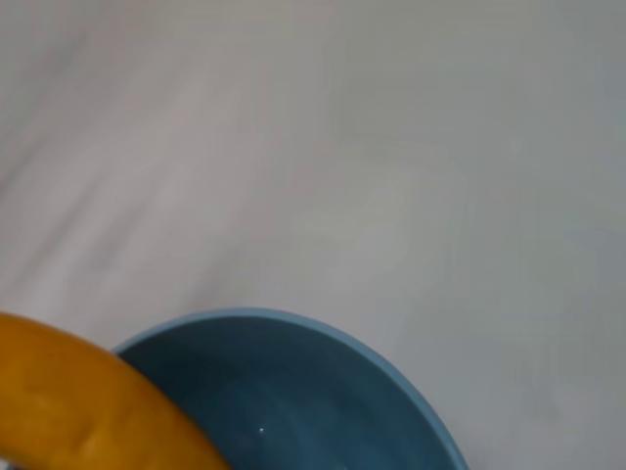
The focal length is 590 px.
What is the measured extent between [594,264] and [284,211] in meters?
0.16

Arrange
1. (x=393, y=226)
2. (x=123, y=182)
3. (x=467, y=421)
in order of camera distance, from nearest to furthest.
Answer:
1. (x=467, y=421)
2. (x=393, y=226)
3. (x=123, y=182)

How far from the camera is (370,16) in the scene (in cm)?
38.4

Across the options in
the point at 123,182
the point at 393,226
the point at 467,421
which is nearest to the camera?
the point at 467,421

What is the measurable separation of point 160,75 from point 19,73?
0.12 metres

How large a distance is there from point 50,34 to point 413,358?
367mm

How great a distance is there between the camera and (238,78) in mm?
384

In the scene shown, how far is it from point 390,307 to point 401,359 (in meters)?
0.03

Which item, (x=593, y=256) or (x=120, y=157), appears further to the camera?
(x=120, y=157)

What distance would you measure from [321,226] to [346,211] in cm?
1.6

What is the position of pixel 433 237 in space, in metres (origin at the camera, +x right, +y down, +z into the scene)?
(0.058, 0.001, 0.299)

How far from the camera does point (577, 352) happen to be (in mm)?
259

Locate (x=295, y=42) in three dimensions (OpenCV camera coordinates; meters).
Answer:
(-0.015, -0.126, 0.388)

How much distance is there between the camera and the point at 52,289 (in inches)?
13.30

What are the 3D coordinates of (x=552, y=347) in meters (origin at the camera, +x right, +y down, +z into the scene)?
(0.102, 0.049, 0.262)

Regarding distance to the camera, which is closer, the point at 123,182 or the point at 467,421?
the point at 467,421

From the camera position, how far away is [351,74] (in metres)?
0.36

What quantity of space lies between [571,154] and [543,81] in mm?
50

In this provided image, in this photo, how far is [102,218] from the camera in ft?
1.16

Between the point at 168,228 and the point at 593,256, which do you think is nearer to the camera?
the point at 593,256

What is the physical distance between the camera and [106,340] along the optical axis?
0.32 metres

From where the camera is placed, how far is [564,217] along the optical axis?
289 millimetres

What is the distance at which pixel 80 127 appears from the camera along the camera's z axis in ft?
1.29
